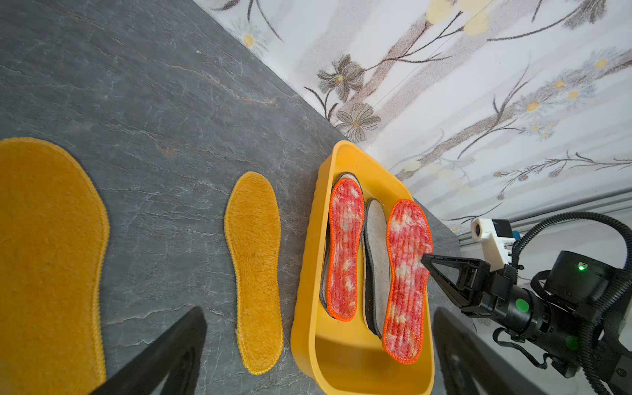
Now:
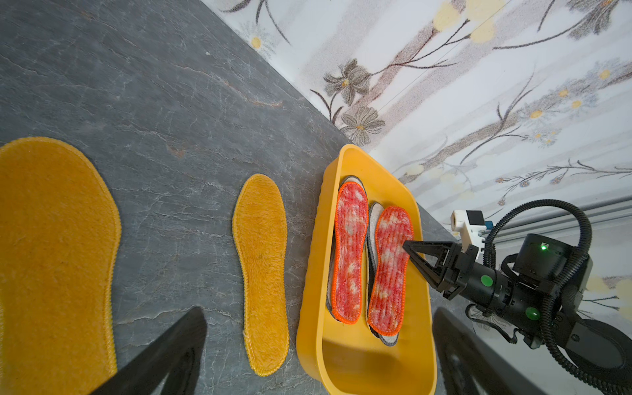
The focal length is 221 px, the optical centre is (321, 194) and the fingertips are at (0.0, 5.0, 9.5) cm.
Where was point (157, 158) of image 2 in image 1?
[146, 157]
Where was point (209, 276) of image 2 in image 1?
[201, 275]
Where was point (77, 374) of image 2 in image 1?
[63, 375]
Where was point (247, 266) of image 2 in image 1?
[239, 264]
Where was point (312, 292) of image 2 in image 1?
[306, 289]
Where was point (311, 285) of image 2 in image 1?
[305, 283]
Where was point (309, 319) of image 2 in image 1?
[303, 316]
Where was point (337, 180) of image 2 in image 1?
[330, 177]
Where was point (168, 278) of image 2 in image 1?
[159, 278]
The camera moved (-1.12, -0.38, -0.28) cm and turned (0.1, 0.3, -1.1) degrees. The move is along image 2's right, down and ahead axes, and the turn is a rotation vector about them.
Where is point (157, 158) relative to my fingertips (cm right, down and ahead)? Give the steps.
Same point in image 1: (146, 157)
Lens distortion: small
Corrected for the turn = (146, 157) rotated by (-0.1, -0.3, 1.1) degrees = (145, 154)
Shift in x = 145 - 157 = -12 px
Pixels from centre = 145 - 321 = -176 px
Depth = (focal length * move right - pixels from centre * move ahead) / shift = (221 * (-1.12) - (-176) * (-0.28)) / (-12) = (-247.52 - 49.28) / (-12) = -296.8 / (-12) = 24.7 cm
Right of the camera ≈ -18.4 cm
Down from the camera ≈ -3.8 cm
From the fingertips = (right, down, depth) - fingertips = (-18.4, -3.8, 24.7) - (0.0, 5.0, 9.5) = (-18.4, -8.8, 15.2) cm
If I closed now, would that point be between the fingertips? no
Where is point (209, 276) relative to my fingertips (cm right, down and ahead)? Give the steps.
Same point in image 1: (201, 275)
Lens distortion: small
Corrected for the turn = (201, 275) rotated by (-0.1, -0.3, 1.1) degrees = (198, 273)
Shift in x = 198 - 209 = -11 px
Pixels from centre = 198 - 321 = -123 px
Depth = (focal length * move right - pixels from centre * move ahead) / shift = (221 * (-1.12) - (-123) * (-0.28)) / (-11) = (-247.52 - 34.44) / (-11) = -281.96 / (-11) = 25.6 cm
Right of the camera ≈ -13.0 cm
Down from the camera ≈ 8.8 cm
From the fingertips = (right, down, depth) - fingertips = (-13.0, 8.8, 25.6) - (0.0, 5.0, 9.5) = (-13.0, 3.8, 16.1) cm
If I closed now, would that point be between the fingertips? no
